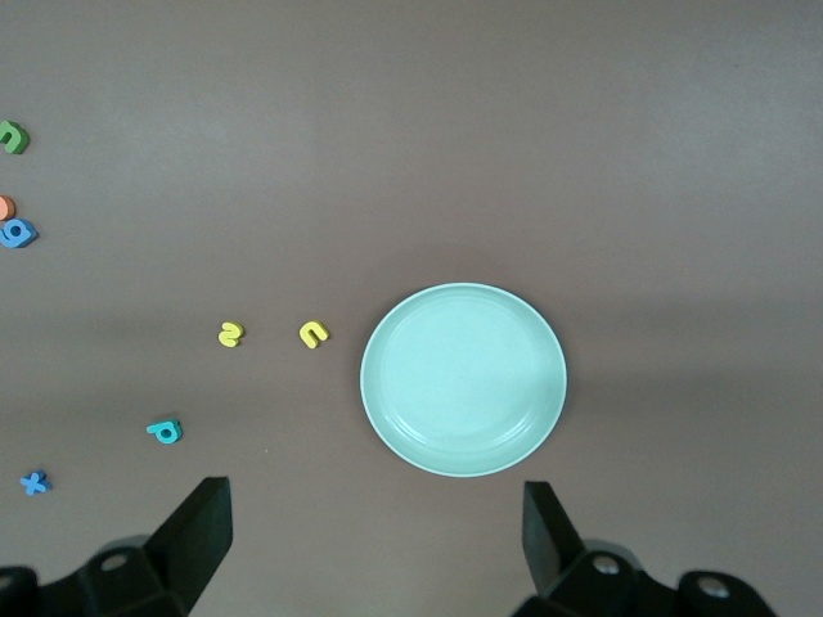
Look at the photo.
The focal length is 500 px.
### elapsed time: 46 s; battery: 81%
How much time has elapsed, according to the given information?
46 s

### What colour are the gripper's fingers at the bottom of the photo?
They are black.

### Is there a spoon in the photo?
No, there is no spoon in view.

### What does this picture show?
A robot's dark gripper fingers reach over a plain greyish-brown surface holding a round plate and several small colourful letter-like pieces.

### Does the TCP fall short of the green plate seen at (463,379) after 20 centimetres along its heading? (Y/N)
Y

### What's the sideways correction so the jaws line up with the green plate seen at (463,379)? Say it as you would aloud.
right six centimetres

